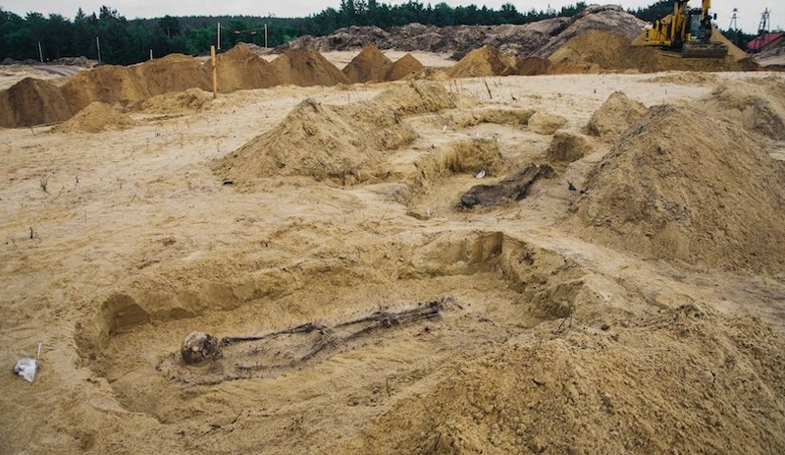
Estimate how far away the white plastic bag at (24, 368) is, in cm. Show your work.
Edge pixels: (34, 358), (25, 381)
Physical span ≈ 15.1 cm
Apparent span = √((34 - 25)² + (381 - 358)²) = 25 px
Focal length ≈ 550 px
Distance = focal length × physical span / apparent span = 550 × 15.1 / 25 = 332.2 cm
